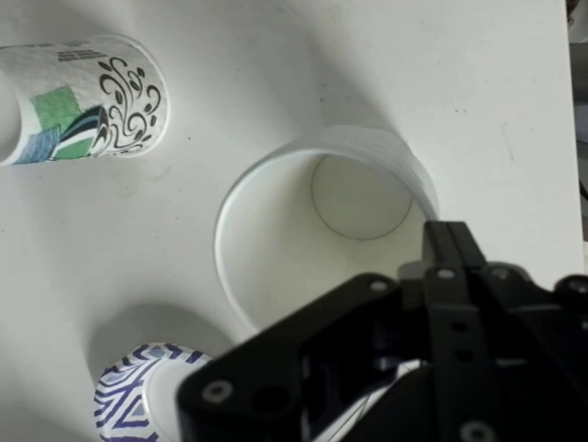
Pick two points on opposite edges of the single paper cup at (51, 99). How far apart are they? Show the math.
Actual size: about 6.8 cm
Edge pixels: (46, 43), (57, 160)
Size in the image = sqrt((57 - 46)^2 + (160 - 43)^2) = 118 px
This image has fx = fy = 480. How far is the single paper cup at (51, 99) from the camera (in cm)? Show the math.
Distance = focal length * actual size / size in the image = 480 * 6.8 / 118 = 27.7 cm
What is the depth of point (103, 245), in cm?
39.7
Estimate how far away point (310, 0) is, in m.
0.31
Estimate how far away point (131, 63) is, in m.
0.32
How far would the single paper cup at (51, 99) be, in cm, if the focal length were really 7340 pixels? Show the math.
Distance = focal length * actual size / size in the image = 7340 * 6.8 / 118 = 423.0 cm
